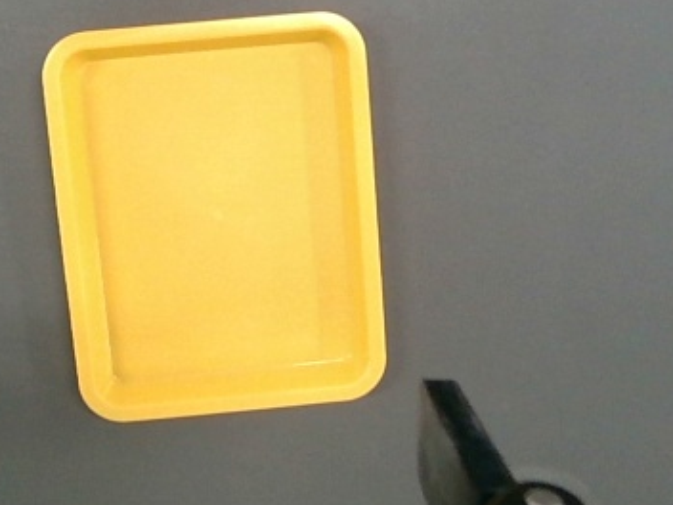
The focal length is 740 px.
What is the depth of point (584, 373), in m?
0.673
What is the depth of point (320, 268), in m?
0.656
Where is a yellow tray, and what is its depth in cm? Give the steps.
Location: (213, 142)
Opposite edges: (200, 24), (233, 410)
Apparent size = √((233 - 200)² + (410 - 24)²) = 387 px
Actual size ≈ 33.4 cm
Distance = focal length · actual size / apparent size = 740 · 33.4 / 387 = 63.9 cm
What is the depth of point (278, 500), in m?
0.680
